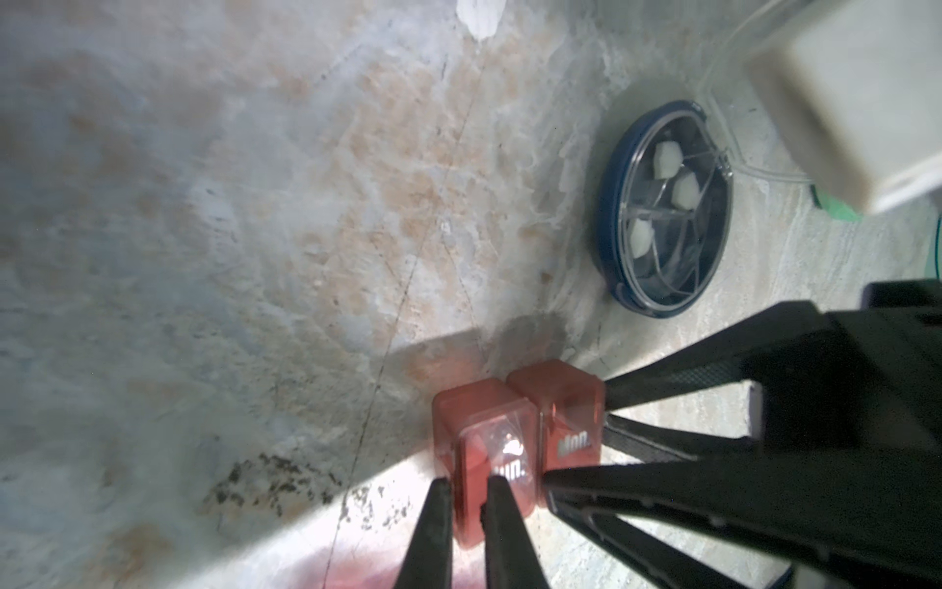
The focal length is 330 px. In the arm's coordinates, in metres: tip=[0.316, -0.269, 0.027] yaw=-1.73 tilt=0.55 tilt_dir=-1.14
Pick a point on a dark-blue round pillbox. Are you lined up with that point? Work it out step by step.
Dark-blue round pillbox: pixel (663, 214)
Going straight down, the gripper lands at: (465, 484)
Error right in the image ≈ 0.093 m
Error up in the image ≈ 0.074 m
Image right, in the arm's axes = (cos(yaw), sin(yaw)) = (cos(-1.73), sin(-1.73)) = (-0.159, -0.987)
Image up, in the arm's axes = (-sin(yaw), cos(yaw)) = (0.987, -0.159)
Move = error right · image right + error up · image up = 0.093 · (-0.159, -0.987) + 0.074 · (0.987, -0.159) = (0.058, -0.104) m
New position = tip + move = (0.316, -0.269) + (0.058, -0.104) = (0.374, -0.373) m
Distance to move = √(0.058² + (-0.104)²) = 0.119 m
Lined up (within 0.02 m)? 0.119 ≥ 0.02, so no
